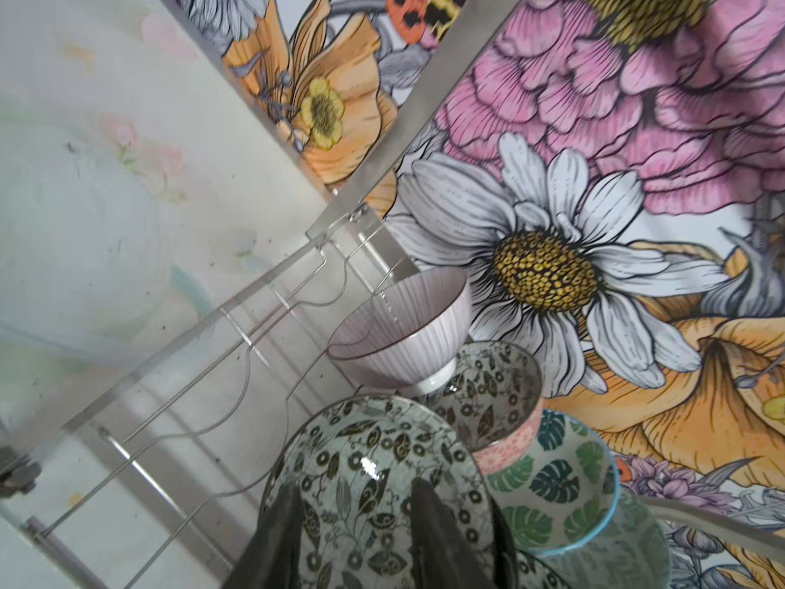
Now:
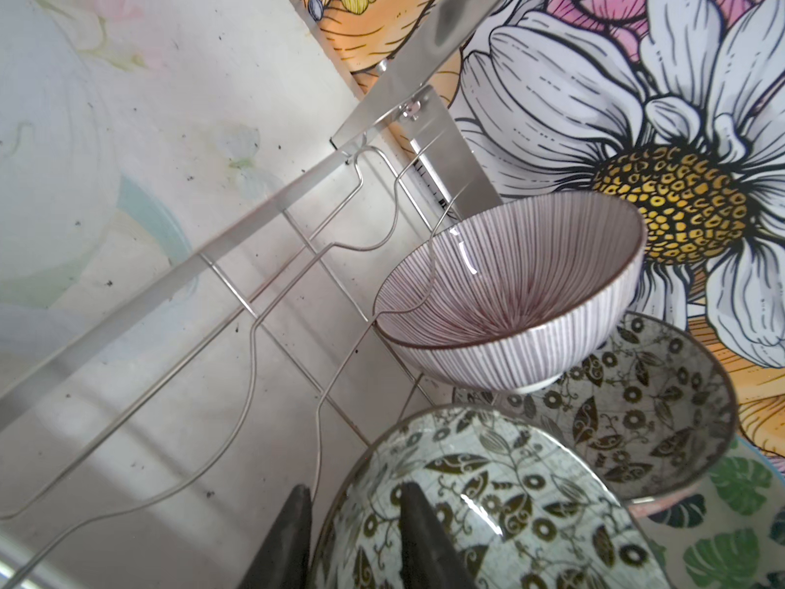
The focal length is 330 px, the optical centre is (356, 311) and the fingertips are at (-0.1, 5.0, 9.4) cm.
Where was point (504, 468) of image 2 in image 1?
[387, 422]
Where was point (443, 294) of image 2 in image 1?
[379, 332]
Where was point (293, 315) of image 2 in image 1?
[275, 349]
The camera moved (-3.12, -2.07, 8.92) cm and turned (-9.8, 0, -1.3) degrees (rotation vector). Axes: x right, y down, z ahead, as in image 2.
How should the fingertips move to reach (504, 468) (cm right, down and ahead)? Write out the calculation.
Match in image 1: (387, 422)
Lens distortion: small
Corrected for the turn = (387, 422) rotated by (9.8, 0, 1.3) degrees = (384, 363)
Parallax in x = 384 - 504 = -120 px
Pixels from centre = 384 - 356 = 28 px
Depth = (focal length * move right - pixels from centre * move ahead) / parallax = (330 * (-3.12) - 28 * 8.92) / (-120) = (-1029.6 - 249.76) / (-120) = -1279.36 / (-120) = 10.7 cm
Right of the camera ~ 4.8 cm
Down from the camera ~ 4.7 cm
Offset = (right, down, depth) - fingertips = (4.8, 4.7, 10.7) - (-0.1, 5.0, 9.4) = (4.9, -0.3, 1.3) cm
Between the fingers? maybe
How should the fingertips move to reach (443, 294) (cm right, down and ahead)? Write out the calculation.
Match in image 1: (379, 332)
Lens distortion: small
Corrected for the turn = (379, 332) rotated by (9.8, 0, 1.3) degrees = (379, 276)
Parallax in x = 379 - 443 = -64 px
Pixels from centre = 379 - 356 = 23 px
Depth = (focal length * move right - pixels from centre * move ahead) / parallax = (330 * (-3.12) - 23 * 8.92) / (-64) = (-1029.6 - 205.16) / (-64) = -1234.76 / (-64) = 19.3 cm
Right of the camera = (x - centre x) * depth / focal length = (443 - 356) * 19.3 / 330 = 5.1 cm
Down from the camera = (y - centre y) * depth / focal length = (294 - 311) * 19.3 / 330 = -1.0 cm
Offset = (right, down, depth) - fingertips = (5.1, -1.0, 19.3) - (-0.1, 5.0, 9.4) = (5.2, -6.0, 9.9) cm
Between the fingers? no
